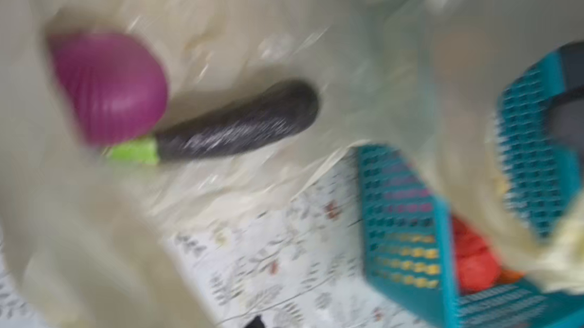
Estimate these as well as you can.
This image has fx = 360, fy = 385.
the dark eggplant at x=270, y=116 overall length: 0.12 m
nearer of the dark eggplant at x=270, y=116 and the purple onion: the purple onion
camera range to the turquoise basket: 0.30 m
the dark eggplant at x=270, y=116_width: 0.03 m
